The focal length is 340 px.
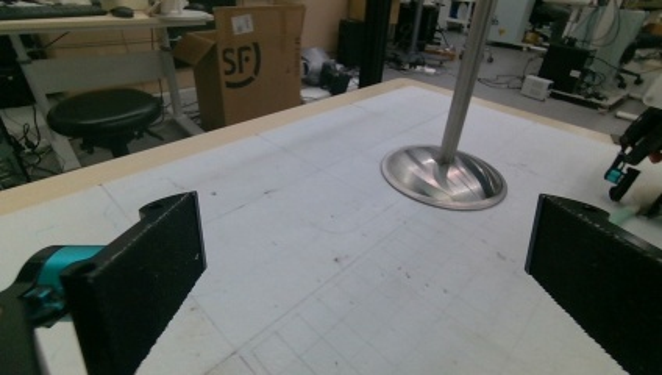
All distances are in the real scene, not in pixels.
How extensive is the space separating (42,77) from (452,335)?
2.00m

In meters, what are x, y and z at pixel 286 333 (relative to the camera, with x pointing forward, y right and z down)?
(0.226, -0.030, 0.098)

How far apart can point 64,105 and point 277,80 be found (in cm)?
102.5

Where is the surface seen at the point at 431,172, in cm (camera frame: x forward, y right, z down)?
(40.5, 12.0, -1.8)

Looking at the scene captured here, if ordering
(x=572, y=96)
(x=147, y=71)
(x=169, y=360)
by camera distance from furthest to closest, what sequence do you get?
(x=572, y=96), (x=147, y=71), (x=169, y=360)

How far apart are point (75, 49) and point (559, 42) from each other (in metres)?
3.61

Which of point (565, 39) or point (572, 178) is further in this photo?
point (565, 39)

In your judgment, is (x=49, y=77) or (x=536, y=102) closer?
(x=49, y=77)

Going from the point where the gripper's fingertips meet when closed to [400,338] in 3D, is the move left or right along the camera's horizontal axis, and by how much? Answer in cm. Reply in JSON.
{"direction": "right", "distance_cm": 3.7}

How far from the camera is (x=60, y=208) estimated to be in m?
0.32

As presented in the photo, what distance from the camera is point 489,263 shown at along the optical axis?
0.29 meters

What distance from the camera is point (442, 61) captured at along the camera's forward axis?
3.79 meters

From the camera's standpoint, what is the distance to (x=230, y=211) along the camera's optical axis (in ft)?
1.09

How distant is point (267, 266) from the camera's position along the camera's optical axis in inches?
10.86

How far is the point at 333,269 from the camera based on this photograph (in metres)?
0.28

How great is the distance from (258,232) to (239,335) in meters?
0.10

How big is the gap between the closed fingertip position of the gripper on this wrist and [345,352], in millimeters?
143

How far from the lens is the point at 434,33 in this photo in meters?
3.89

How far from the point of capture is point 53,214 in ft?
1.03

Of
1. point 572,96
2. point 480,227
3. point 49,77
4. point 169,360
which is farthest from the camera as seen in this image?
point 572,96

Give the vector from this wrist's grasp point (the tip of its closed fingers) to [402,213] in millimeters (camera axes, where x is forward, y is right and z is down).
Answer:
(235, 63, 19)

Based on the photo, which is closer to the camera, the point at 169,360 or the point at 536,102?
the point at 169,360

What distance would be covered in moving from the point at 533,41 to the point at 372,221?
4876 millimetres

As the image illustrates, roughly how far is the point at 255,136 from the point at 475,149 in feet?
1.05

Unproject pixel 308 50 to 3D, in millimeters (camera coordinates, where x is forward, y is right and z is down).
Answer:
(2670, -181, -1079)

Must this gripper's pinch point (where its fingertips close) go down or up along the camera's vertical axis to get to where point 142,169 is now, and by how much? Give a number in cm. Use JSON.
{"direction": "up", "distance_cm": 2.8}

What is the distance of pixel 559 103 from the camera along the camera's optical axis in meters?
2.92
